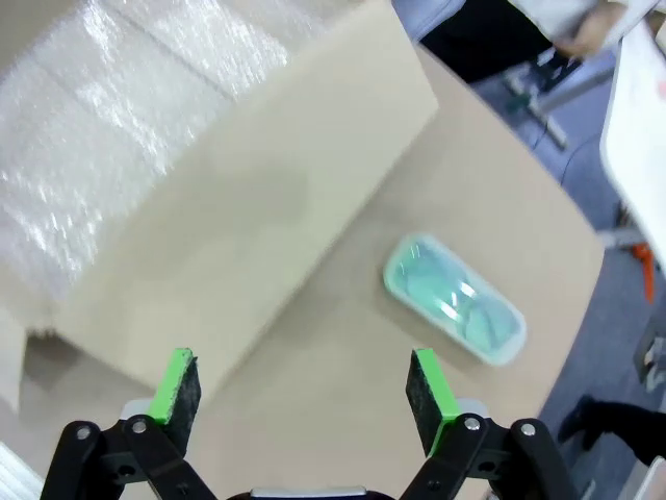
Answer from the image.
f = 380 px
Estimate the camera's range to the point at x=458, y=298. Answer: Approximately 0.343 meters
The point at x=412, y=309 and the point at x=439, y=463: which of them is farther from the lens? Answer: The point at x=412, y=309
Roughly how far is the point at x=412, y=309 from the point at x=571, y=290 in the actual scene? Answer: Approximately 0.232 meters
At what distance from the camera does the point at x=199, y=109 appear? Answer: Approximately 0.287 meters
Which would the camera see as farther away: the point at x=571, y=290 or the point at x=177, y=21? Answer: The point at x=571, y=290
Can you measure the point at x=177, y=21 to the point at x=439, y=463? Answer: Approximately 0.379 meters
